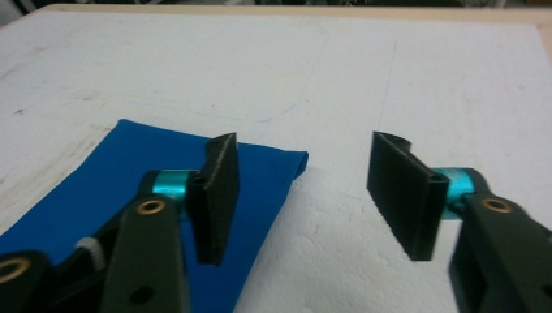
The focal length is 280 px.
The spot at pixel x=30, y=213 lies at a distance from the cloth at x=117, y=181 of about 6.5 cm.
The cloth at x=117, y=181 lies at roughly 21.1 cm from the camera.
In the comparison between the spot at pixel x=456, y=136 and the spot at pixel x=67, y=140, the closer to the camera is the spot at pixel x=456, y=136.
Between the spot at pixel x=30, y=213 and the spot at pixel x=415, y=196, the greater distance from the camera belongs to the spot at pixel x=30, y=213.
